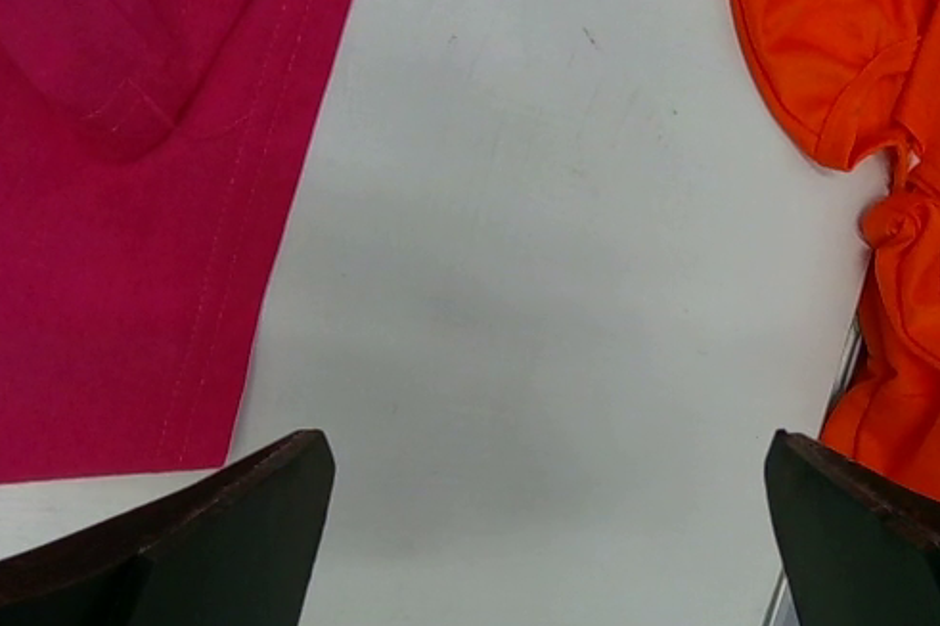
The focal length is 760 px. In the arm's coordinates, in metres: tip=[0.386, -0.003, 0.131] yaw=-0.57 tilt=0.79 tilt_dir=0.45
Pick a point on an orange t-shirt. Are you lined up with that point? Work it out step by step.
Orange t-shirt: pixel (921, 22)
Where the gripper would land, going straight down: (375, 337)
Offset right in the image ≈ 0.259 m
Offset up in the image ≈ 0.123 m
Image right, in the arm's axes = (cos(yaw), sin(yaw)) = (cos(-0.57), sin(-0.57)) = (0.842, -0.540)
Image up, in the arm's axes = (-sin(yaw), cos(yaw)) = (0.540, 0.842)
Move = offset right * image right + offset up * image up = 0.259 * (0.842, -0.540) + 0.123 * (0.540, 0.842) = (0.284, -0.036) m
New position = tip + move = (0.386, -0.003) + (0.284, -0.036) = (0.670, -0.039) m
Distance to move = sqrt(0.284^2 + (-0.036)^2) = 0.286 m
Lined up (within 0.02 m)? 0.286 >= 0.02, so no
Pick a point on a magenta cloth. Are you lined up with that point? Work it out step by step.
Magenta cloth: pixel (138, 39)
Where the gripper would land, going straight down: (375, 337)
Offset right in the image ≈ -0.063 m
Offset up in the image ≈ 0.091 m
Image right, in the arm's axes = (cos(yaw), sin(yaw)) = (cos(-0.57), sin(-0.57)) = (0.842, -0.540)
Image up, in the arm's axes = (-sin(yaw), cos(yaw)) = (0.540, 0.842)
Move = offset right * image right + offset up * image up = -0.063 * (0.842, -0.540) + 0.091 * (0.540, 0.842) = (-0.004, 0.111) m
New position = tip + move = (0.386, -0.003) + (-0.004, 0.111) = (0.382, 0.108) m
Distance to move = sqrt((-0.004)^2 + 0.111^2) = 0.111 m
Lined up (within 0.02 m)? 0.111 >= 0.02, so no
